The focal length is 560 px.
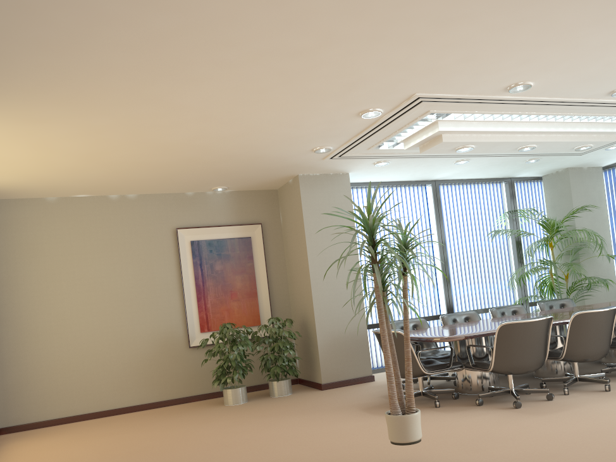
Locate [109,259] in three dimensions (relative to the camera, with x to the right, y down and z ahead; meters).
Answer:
(-2.75, 0.40, 7.72)

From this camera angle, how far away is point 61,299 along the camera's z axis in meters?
7.41

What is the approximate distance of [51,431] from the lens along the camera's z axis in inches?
265

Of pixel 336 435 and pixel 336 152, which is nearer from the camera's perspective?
pixel 336 435

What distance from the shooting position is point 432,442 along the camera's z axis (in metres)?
4.41

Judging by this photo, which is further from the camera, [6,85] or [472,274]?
[472,274]

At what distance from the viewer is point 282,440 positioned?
5.03 metres

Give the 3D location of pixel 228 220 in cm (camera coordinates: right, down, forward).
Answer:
(-119, -16, 844)

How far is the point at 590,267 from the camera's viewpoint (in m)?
9.71

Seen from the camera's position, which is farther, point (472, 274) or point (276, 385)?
point (472, 274)

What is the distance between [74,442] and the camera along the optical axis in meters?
5.95

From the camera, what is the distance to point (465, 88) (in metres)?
5.30

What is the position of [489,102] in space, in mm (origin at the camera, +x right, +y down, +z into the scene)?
(1799, -1270, 5724)

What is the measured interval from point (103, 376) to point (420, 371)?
4.35m

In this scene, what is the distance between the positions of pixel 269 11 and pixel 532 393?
469 centimetres

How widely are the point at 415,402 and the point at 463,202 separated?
473 centimetres

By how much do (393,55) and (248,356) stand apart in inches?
183

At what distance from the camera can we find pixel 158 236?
801 cm

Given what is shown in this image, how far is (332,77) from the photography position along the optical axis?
4.66 meters

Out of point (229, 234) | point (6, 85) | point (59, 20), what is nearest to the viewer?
point (59, 20)

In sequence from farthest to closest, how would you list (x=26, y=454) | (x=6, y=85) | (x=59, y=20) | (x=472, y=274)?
(x=472, y=274) → (x=26, y=454) → (x=6, y=85) → (x=59, y=20)

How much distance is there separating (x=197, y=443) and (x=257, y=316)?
317 centimetres

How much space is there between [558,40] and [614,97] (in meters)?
2.08
